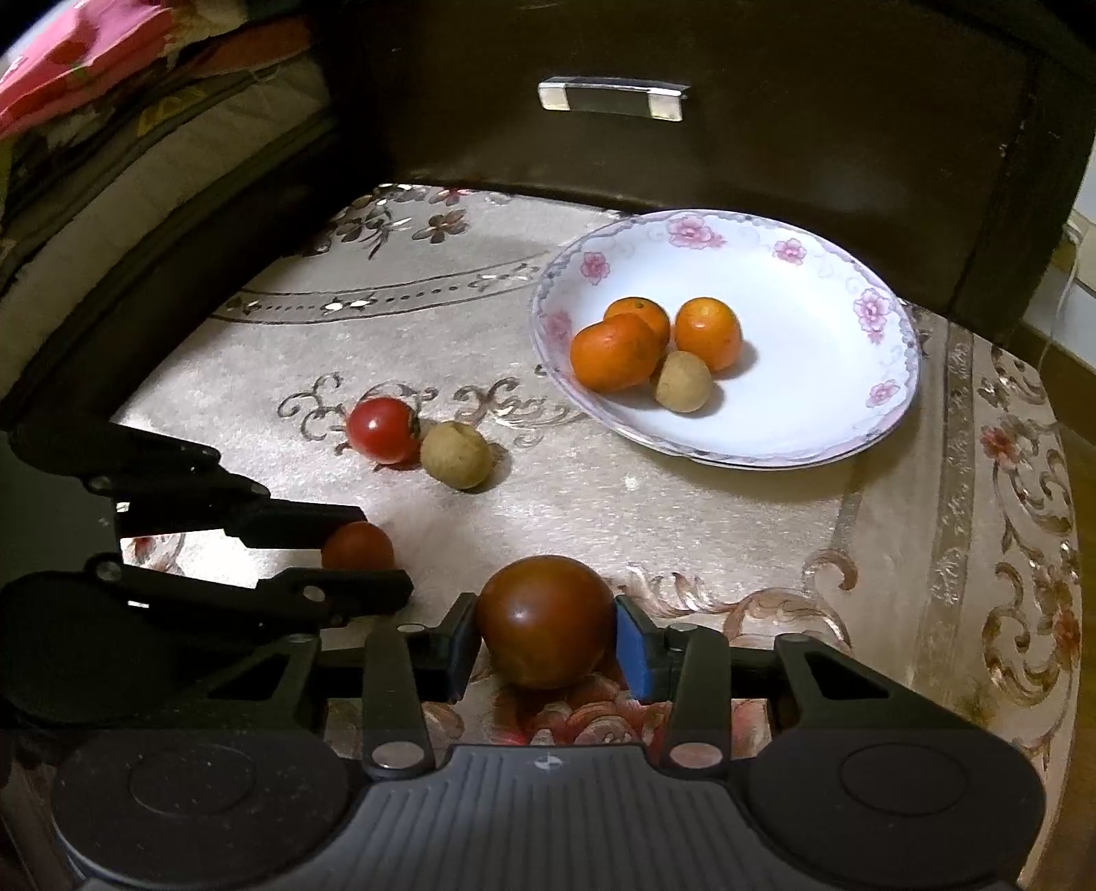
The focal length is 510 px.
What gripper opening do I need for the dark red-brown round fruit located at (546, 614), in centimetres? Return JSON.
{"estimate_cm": 3.5}

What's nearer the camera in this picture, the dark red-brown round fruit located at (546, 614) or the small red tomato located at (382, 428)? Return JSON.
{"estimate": "dark red-brown round fruit"}

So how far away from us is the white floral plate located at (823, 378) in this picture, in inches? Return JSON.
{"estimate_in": 8.1}

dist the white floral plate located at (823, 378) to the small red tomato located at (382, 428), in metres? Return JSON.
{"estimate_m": 0.197}

